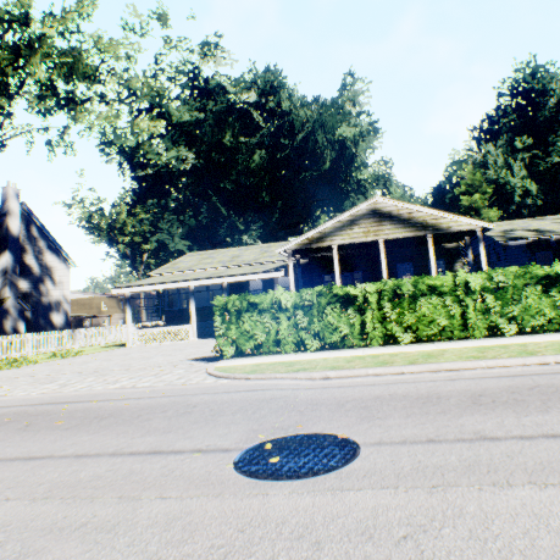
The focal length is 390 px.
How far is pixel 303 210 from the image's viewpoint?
54.1 meters

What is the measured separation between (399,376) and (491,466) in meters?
3.90

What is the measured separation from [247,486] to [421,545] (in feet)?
4.70

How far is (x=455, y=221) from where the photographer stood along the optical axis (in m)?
19.4

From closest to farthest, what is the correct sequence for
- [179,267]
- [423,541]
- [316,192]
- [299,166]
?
[423,541]
[179,267]
[299,166]
[316,192]

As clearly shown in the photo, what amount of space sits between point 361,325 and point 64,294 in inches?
1282

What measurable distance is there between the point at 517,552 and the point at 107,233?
52279 millimetres

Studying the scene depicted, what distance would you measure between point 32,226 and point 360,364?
3350 cm

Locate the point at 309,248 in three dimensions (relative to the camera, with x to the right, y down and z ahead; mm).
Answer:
(1693, -1792, 21331)

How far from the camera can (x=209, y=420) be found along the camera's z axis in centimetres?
520

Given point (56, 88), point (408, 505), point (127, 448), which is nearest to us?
point (408, 505)

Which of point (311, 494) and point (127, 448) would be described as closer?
point (311, 494)

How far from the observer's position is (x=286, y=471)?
3.31m

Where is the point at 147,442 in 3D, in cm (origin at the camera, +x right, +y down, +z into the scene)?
(-142, 176, 458)

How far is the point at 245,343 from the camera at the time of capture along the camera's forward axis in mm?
11143

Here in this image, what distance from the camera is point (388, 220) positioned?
20.2 meters

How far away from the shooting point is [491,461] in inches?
117

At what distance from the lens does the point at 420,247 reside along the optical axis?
80.4 feet

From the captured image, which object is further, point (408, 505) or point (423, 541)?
point (408, 505)

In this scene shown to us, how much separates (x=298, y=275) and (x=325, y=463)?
20506 millimetres

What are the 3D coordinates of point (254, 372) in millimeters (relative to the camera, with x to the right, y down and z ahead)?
(-474, 1848, 8149)

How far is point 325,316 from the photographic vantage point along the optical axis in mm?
11557

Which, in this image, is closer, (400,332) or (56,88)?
(400,332)
